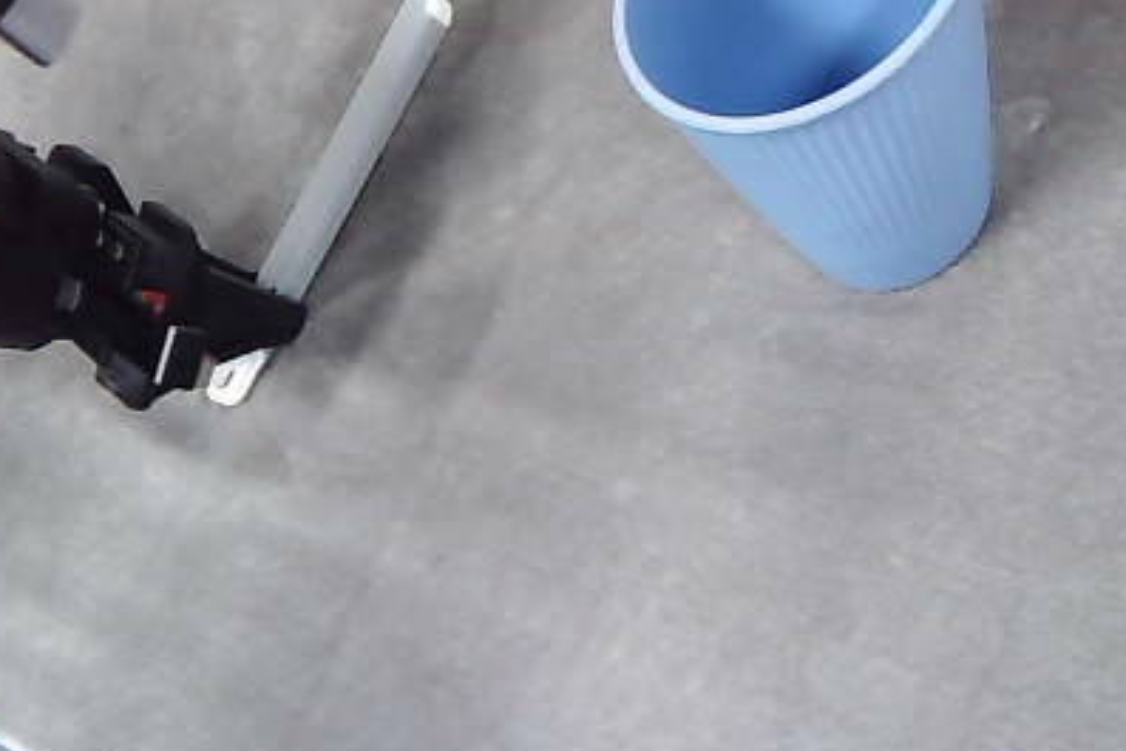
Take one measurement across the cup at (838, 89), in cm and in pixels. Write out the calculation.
Actual size: about 8.6 cm
Opposite edges: (633, 89), (991, 89)
Size in pixels = 991 - 633 = 358 px
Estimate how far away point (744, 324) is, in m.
0.389
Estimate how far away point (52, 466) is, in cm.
50.8
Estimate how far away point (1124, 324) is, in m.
0.339
